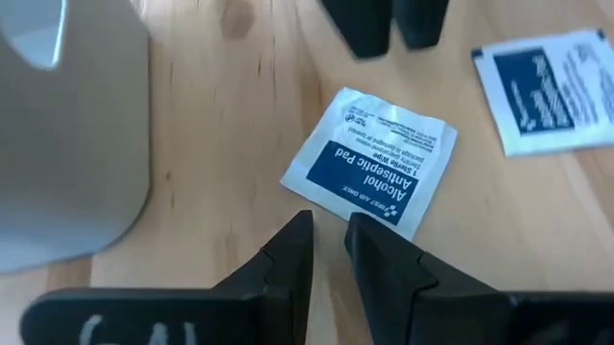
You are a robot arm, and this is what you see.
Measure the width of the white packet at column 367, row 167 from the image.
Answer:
Approx. 5.0 cm
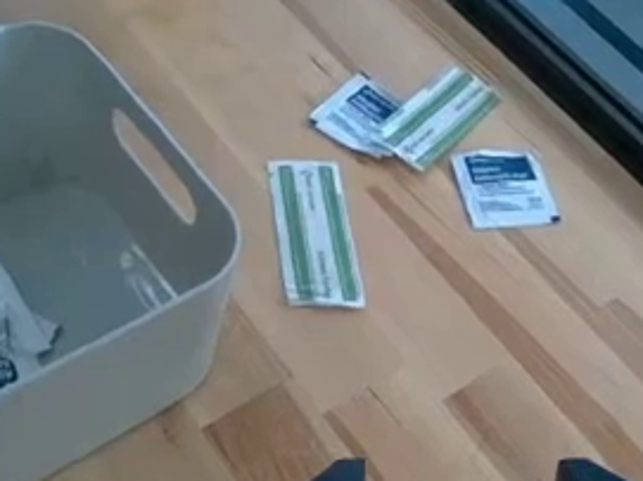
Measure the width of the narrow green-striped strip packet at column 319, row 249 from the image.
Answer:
Approx. 3.5 cm
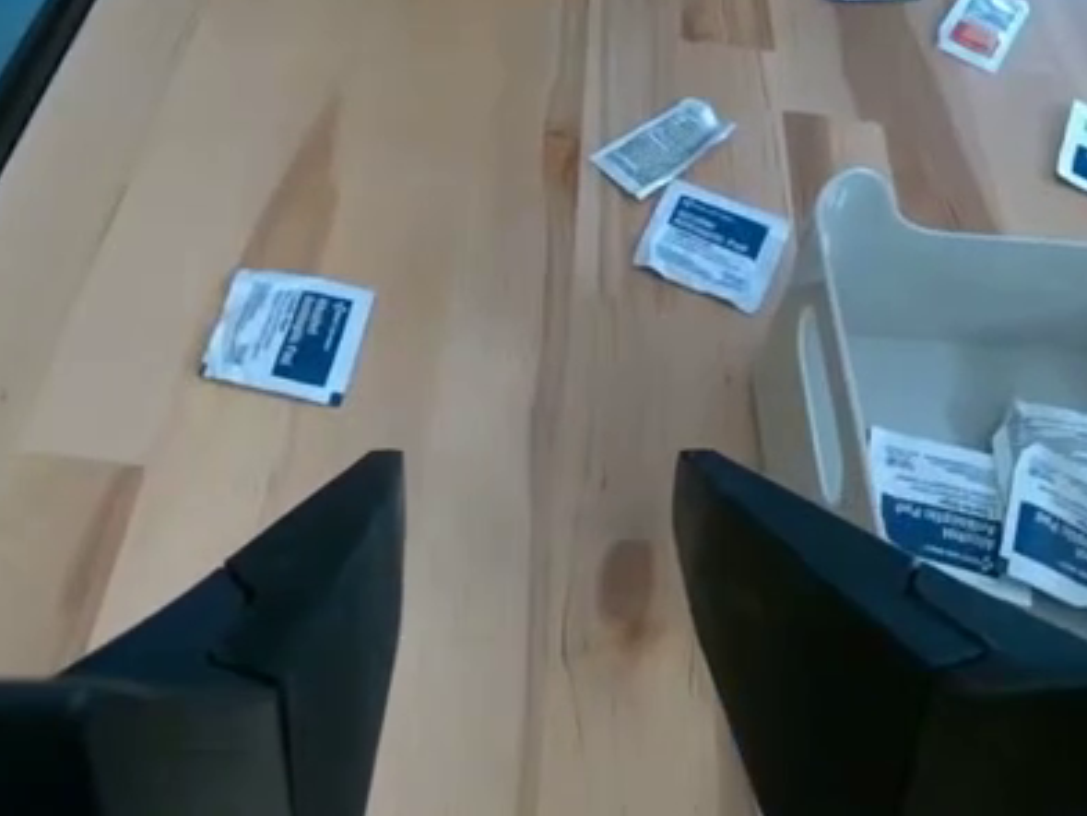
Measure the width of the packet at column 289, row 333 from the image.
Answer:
Approx. 5.0 cm
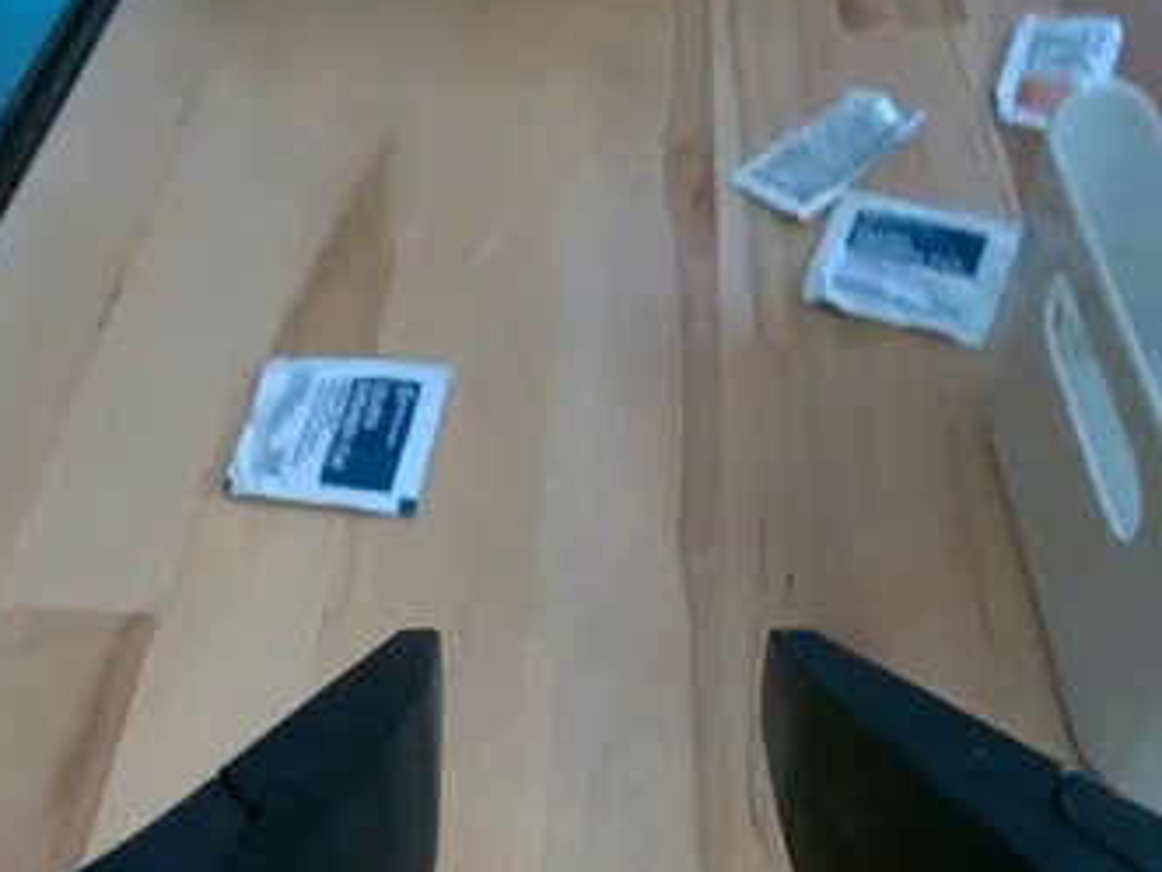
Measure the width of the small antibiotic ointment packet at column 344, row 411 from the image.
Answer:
Approx. 5.0 cm
